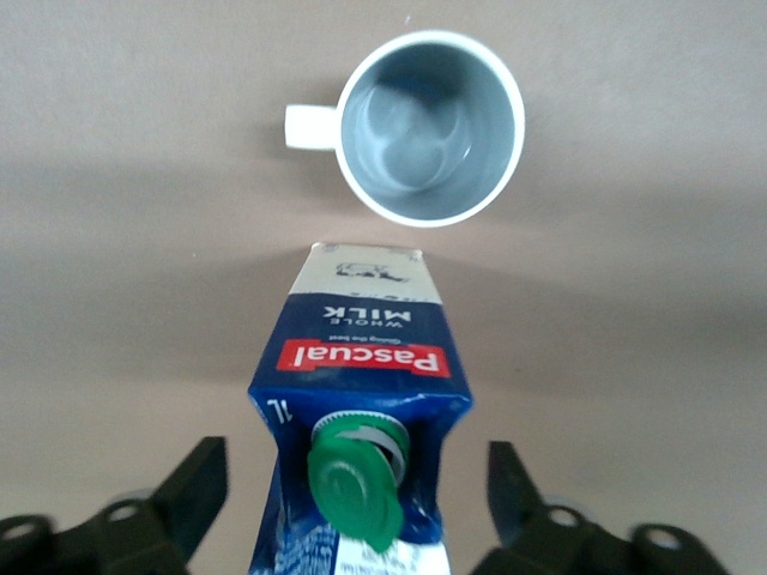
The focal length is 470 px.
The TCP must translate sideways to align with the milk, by 0.2 cm to the right.
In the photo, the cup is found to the right of the gripper.
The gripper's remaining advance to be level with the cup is 14.2 cm.
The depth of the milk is 14.4 cm.
